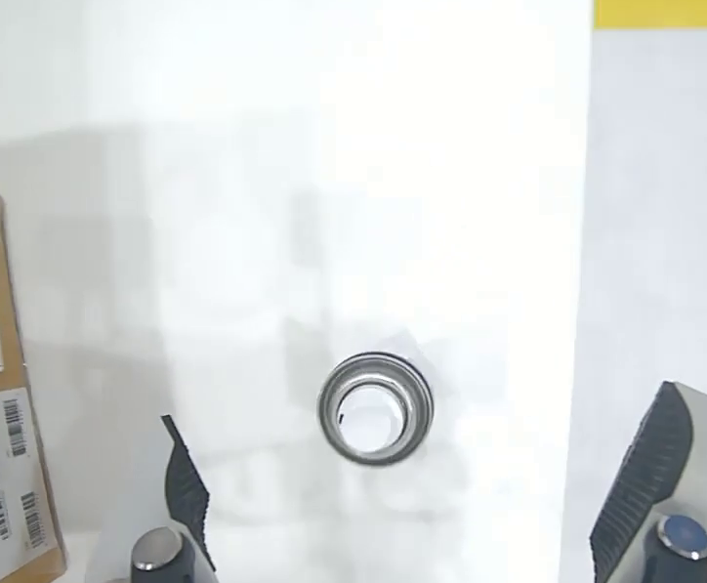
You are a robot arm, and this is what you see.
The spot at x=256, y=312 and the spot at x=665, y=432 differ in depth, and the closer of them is the spot at x=665, y=432.
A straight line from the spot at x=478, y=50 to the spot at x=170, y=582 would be 0.268 metres long.
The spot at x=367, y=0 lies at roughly 0.266 metres from the camera.
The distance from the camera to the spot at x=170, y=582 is 0.074 metres.
